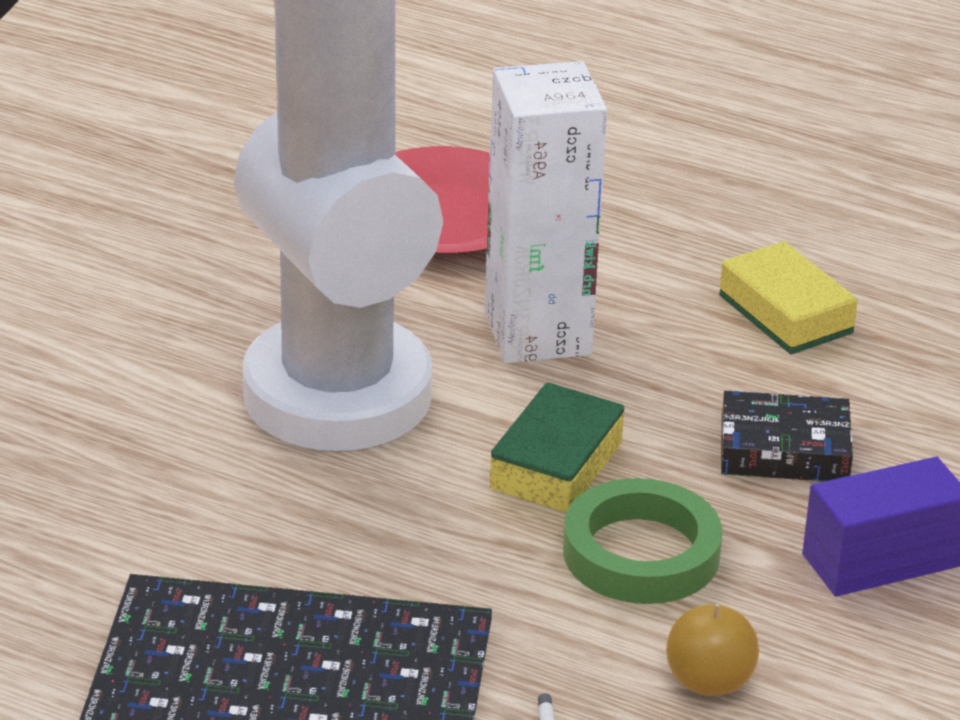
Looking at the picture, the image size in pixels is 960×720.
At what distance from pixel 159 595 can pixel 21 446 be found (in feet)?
0.693

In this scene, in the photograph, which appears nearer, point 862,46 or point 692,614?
point 692,614

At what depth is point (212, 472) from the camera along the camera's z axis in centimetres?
198.5

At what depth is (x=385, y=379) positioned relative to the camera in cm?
202.5

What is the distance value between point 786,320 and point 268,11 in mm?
687

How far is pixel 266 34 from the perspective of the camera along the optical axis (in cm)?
252.7

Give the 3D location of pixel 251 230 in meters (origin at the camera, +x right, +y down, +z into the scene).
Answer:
(-0.186, -0.106, 2.252)

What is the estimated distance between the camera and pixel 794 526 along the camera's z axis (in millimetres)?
1953

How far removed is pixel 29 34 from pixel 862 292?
81.7 cm

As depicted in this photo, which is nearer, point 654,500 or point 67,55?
point 654,500

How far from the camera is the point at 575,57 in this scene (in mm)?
2507

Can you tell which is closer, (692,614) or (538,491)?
(692,614)

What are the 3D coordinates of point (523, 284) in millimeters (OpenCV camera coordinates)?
(33, -57, 2068)

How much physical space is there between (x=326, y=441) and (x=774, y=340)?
375 mm

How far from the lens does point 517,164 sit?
2.006 metres

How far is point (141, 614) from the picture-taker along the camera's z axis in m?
1.840

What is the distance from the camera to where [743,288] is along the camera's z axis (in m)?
2.157
